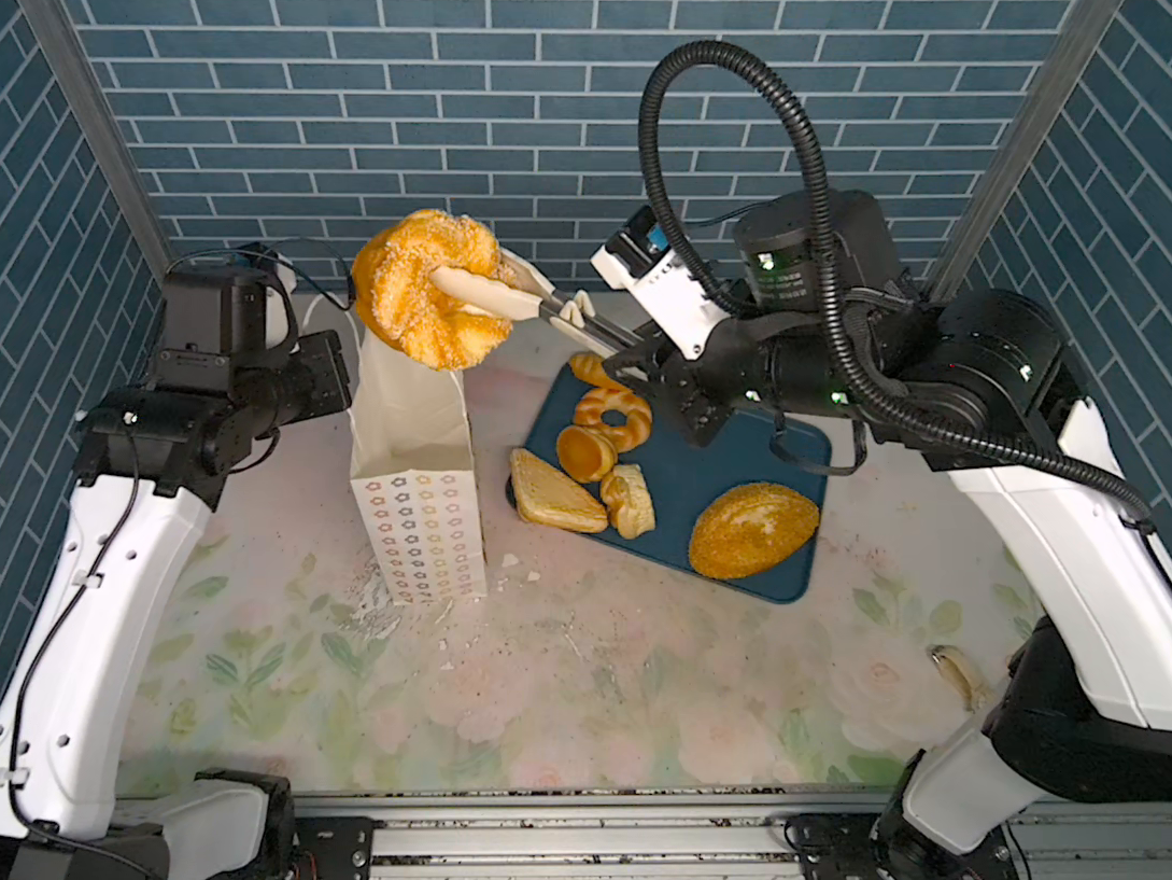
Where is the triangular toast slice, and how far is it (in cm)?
(544, 496), 94.8 cm
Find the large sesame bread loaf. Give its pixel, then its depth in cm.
(744, 530), 92.0 cm
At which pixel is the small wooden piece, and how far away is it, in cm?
(946, 658), 86.1 cm
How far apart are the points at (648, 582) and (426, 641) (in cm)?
26.8
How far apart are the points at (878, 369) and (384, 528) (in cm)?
51.9
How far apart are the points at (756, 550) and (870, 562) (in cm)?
16.0
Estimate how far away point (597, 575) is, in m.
0.95
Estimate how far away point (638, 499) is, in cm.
92.4
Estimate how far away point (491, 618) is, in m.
0.91
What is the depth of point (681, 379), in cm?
49.3
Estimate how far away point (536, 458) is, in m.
1.01
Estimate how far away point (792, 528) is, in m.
0.93
